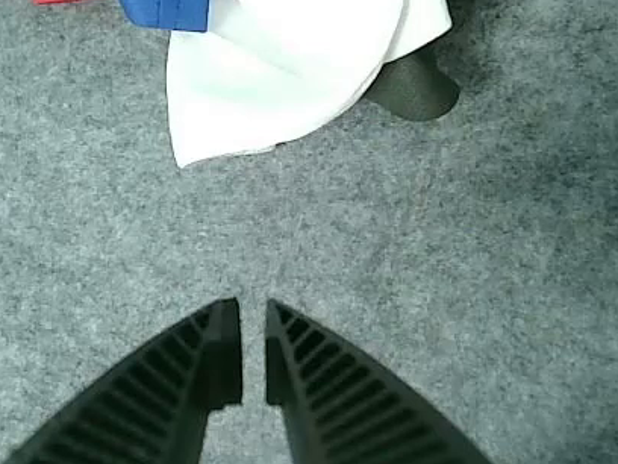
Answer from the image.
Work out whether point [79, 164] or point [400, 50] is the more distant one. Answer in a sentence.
It would be point [79, 164].
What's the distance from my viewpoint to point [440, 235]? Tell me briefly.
About 240 millimetres from the camera.
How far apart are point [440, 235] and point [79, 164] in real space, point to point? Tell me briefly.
Straight line: 141 millimetres.
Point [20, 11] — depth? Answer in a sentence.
The camera is 265 millimetres from point [20, 11].
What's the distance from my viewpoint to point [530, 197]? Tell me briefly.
Looks like 234 millimetres.
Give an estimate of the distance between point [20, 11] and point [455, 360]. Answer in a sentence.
It's about 213 millimetres.
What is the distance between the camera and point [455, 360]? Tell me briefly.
Looks like 241 millimetres.
